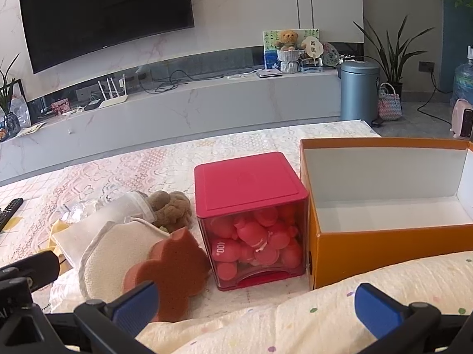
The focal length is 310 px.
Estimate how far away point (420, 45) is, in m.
1.90
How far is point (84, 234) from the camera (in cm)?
37.6
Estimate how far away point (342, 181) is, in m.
0.46
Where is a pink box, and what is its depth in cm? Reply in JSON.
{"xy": [252, 201], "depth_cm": 31.2}
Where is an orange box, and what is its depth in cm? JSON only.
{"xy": [388, 201], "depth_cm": 47.4}
